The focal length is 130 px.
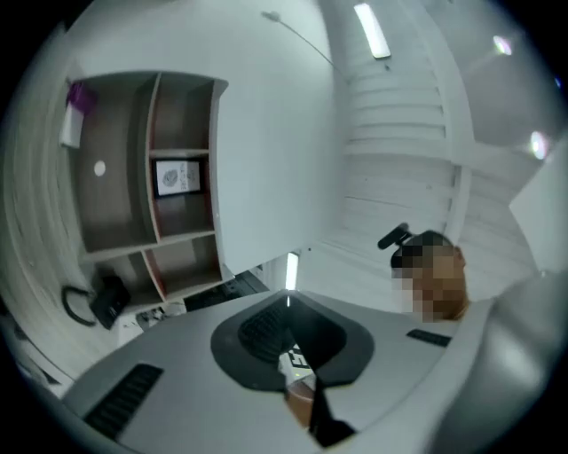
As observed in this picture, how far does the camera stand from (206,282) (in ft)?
1.815

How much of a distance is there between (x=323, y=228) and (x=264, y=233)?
0.781 m

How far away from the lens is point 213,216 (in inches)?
19.10

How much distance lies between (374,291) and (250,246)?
1835 millimetres

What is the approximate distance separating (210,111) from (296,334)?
2.078 feet

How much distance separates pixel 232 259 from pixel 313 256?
5.754ft

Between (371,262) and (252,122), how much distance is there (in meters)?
1.934

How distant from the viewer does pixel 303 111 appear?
31.89 inches

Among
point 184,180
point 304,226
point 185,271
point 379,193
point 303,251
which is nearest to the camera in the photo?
point 184,180

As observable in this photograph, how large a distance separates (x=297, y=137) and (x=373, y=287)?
2.016 m

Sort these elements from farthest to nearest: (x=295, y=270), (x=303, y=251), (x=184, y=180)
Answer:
(x=303, y=251), (x=295, y=270), (x=184, y=180)

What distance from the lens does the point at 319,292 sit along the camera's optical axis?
231.1 centimetres

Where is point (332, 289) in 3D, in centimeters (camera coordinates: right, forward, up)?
(79.5, 210.3, -108.9)

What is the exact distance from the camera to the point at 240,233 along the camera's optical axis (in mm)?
728

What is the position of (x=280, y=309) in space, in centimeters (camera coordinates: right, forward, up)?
(-0.4, 9.7, -6.7)

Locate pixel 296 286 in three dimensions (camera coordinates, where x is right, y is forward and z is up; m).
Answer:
(0.239, 2.755, -1.323)

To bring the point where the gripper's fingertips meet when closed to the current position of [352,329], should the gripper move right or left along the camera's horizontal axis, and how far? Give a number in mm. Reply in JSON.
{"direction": "right", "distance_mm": 24}

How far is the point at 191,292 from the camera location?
0.488 meters

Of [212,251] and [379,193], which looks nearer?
[212,251]

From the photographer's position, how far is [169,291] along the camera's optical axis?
45.8 centimetres

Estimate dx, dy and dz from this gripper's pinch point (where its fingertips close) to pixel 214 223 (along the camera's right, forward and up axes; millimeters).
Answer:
(-290, 383, 62)

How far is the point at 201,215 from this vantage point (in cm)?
55.4

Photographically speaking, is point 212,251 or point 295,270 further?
point 295,270

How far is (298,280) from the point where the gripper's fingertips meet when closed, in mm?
2801

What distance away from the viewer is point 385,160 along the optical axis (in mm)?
1205

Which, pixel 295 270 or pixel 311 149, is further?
pixel 295 270

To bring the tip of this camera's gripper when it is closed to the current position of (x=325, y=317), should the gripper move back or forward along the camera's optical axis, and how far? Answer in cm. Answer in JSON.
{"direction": "back", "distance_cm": 4.2}
